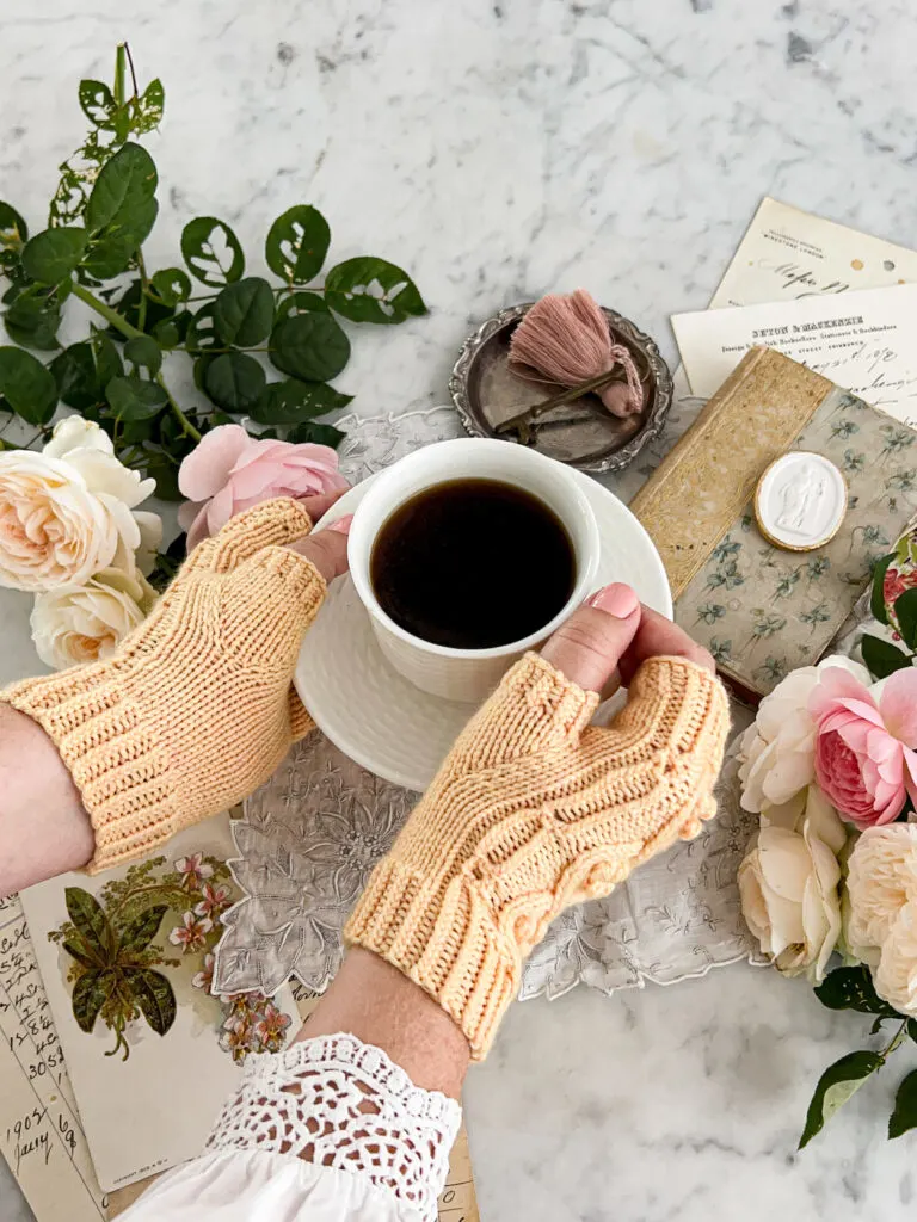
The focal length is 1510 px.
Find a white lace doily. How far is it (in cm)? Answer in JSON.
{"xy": [365, 814], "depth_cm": 65.0}
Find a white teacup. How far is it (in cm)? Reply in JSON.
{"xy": [443, 469], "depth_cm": 58.2}
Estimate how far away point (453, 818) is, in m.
0.546
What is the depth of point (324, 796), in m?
0.654
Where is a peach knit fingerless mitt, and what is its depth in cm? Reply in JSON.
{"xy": [540, 827], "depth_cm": 54.0}
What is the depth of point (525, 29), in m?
0.800
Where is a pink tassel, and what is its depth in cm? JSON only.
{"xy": [573, 350], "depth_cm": 69.8}
